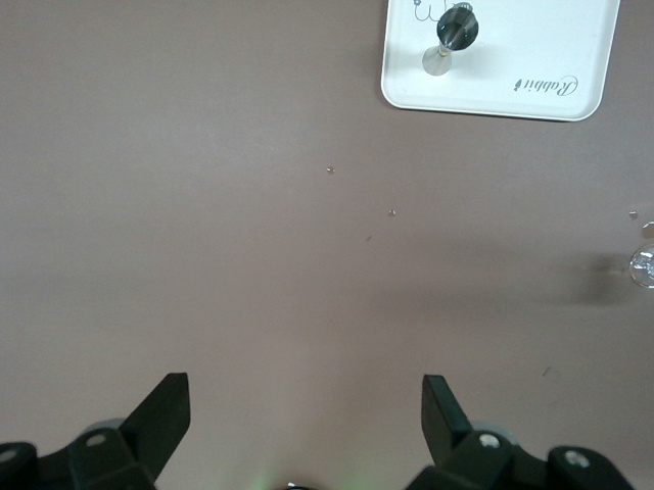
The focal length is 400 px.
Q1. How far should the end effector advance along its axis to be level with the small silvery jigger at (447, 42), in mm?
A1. 321 mm

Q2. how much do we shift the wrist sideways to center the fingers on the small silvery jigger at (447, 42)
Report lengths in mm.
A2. Right by 146 mm

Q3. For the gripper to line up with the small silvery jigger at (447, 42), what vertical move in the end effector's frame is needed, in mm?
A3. Up by 278 mm

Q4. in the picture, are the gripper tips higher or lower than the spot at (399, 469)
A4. Higher

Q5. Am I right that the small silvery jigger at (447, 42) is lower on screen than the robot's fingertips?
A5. No

